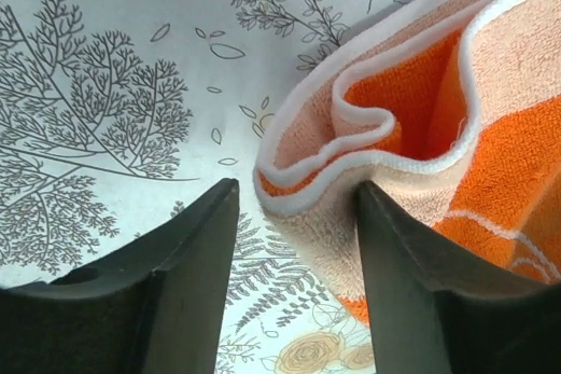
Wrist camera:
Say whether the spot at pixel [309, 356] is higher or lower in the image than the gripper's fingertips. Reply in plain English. The spot at pixel [309, 356] is lower in the image.
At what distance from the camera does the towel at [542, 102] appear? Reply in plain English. Roughly 181 mm.
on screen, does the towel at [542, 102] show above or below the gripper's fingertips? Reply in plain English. In the camera image, the towel at [542, 102] is above the gripper's fingertips.
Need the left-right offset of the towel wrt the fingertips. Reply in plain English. Probably 96 mm right.
